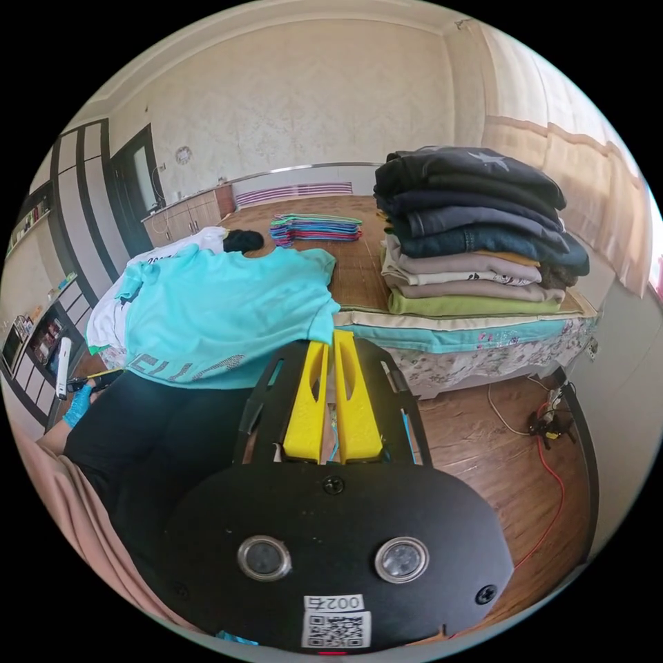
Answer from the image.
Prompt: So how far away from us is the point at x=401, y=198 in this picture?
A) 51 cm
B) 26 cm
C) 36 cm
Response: B

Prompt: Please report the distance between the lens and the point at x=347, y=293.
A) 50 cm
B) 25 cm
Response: A

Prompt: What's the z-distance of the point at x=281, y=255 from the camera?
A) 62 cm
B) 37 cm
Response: A

